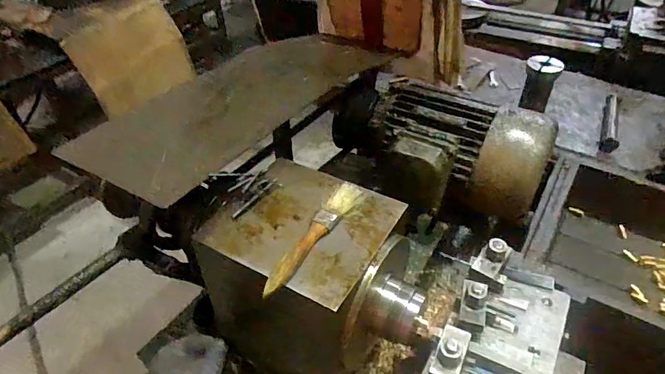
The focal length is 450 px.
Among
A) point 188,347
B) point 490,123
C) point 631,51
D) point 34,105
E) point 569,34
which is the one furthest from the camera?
point 34,105

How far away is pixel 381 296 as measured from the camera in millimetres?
448

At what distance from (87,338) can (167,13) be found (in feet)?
4.372

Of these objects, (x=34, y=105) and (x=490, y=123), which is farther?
(x=34, y=105)

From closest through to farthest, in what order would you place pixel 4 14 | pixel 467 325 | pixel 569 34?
pixel 467 325, pixel 569 34, pixel 4 14

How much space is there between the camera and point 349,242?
17.20 inches

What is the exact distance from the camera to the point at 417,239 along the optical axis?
738 mm

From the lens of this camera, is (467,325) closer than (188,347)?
Yes

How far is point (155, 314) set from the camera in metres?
1.564

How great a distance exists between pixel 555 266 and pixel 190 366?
0.576 m

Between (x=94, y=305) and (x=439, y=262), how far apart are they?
1.192 metres

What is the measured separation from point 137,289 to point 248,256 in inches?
49.44

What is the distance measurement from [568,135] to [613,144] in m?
0.080

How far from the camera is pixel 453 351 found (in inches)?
15.60

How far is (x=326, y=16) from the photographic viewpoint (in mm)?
927

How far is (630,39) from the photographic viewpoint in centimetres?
100.6

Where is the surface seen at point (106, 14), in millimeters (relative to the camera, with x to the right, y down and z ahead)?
(-877, -670, 1731)

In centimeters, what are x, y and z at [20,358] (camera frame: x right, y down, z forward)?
(-86.6, 47.6, 124.2)

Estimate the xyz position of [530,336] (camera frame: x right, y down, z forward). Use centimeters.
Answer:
(20.8, 15.8, 47.0)

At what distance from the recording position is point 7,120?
63.79 inches

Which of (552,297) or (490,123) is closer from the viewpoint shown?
(552,297)

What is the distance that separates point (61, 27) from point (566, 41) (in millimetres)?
1708

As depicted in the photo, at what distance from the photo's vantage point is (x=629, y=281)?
703 millimetres
